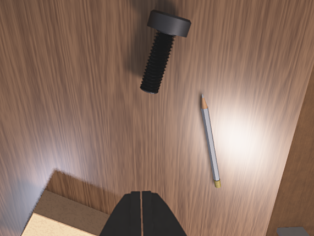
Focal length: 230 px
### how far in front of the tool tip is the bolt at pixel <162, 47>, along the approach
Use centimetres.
11.4cm

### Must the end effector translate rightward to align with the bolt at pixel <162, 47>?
yes

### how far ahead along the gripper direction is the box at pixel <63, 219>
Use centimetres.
9.4cm

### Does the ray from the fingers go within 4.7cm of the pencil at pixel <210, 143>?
no

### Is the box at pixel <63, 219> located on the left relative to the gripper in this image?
yes

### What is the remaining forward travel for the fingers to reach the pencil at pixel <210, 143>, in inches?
4.9in

